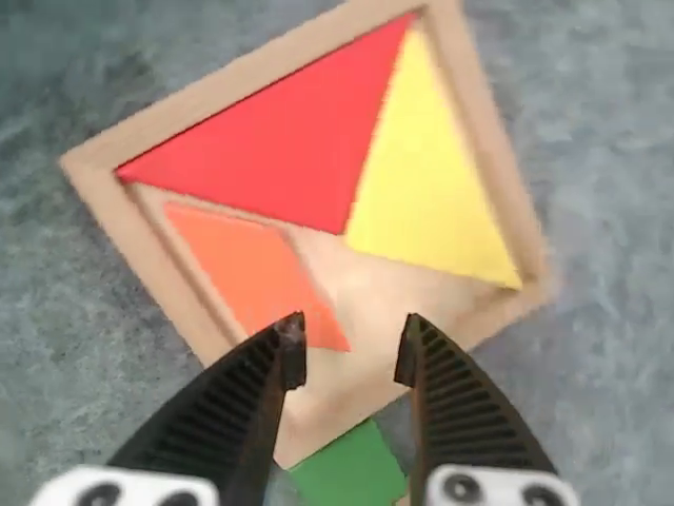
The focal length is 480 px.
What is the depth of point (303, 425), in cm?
16.5
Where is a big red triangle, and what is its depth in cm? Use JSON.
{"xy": [284, 158], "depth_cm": 14.5}
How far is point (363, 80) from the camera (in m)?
0.15
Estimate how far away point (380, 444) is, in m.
0.17
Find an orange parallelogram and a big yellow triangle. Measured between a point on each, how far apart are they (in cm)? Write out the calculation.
Orange parallelogram: at (254, 274), depth: about 15.1 cm
Big yellow triangle: at (433, 200), depth: about 16.1 cm
Difference in the image plane: about 6.3 cm
Depth difference = 16.1 - 15.1 = 1.0 cm
Straight-line distance = sqrt(difference in the image plane^2 + depth difference^2) = sqrt(6.3^2 + 1.0^2) = 6.4 cm
